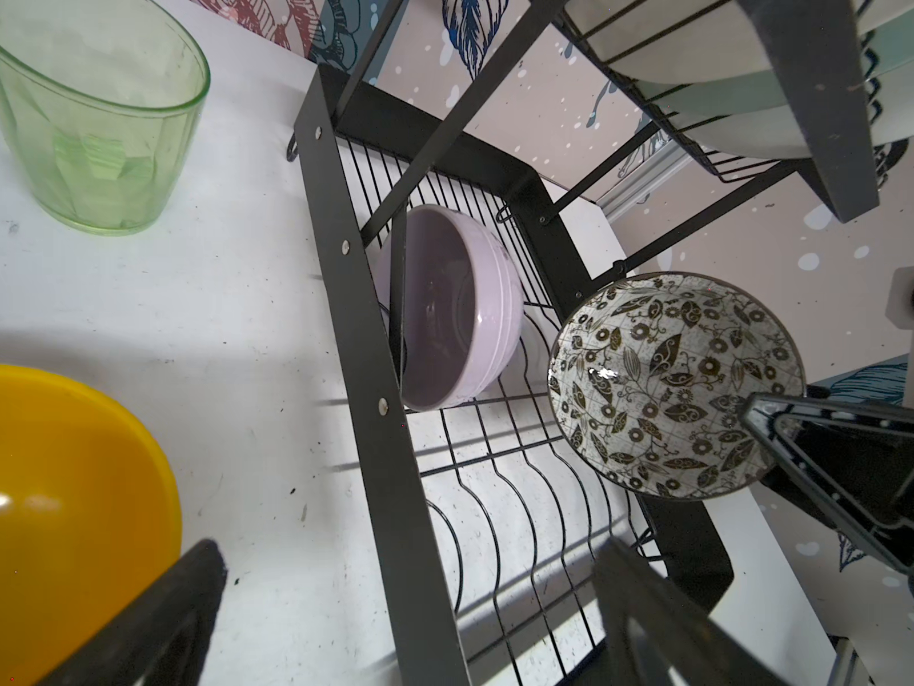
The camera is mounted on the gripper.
**Question:** how should u move the fingers to reach the glossy lilac bowl @ column 472, row 275 (side, height, depth)
[cm] Return JSON. Positive means right and down and forward.
**Answer:** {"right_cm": 3.6, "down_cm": -2.5, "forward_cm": 12.6}

**Question:** How far should the hand move laterally to line up with the yellow bowl @ column 22, row 506 in cm? Return JSON. Use signs: + is right.
**Answer:** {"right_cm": -14.4}

**Question:** Compute the lateral displacement of the green translucent plastic tumbler @ column 95, row 155 from the center of the fingertips. [cm] Return JSON. Count right as positive.
**Answer:** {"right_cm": -13.3}

